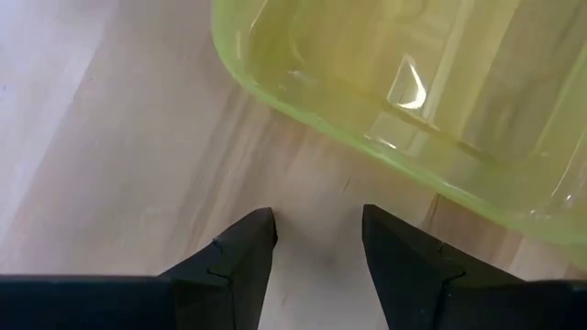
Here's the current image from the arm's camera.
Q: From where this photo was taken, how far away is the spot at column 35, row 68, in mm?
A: Looks like 91 mm.
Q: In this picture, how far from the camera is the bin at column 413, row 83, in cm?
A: The bin at column 413, row 83 sits about 10.7 cm away.
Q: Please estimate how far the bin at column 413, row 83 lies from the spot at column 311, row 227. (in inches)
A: Estimated: 2.5 in.
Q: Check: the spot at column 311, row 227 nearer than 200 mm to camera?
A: yes
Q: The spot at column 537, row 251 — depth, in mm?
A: The camera is 117 mm from the spot at column 537, row 251.
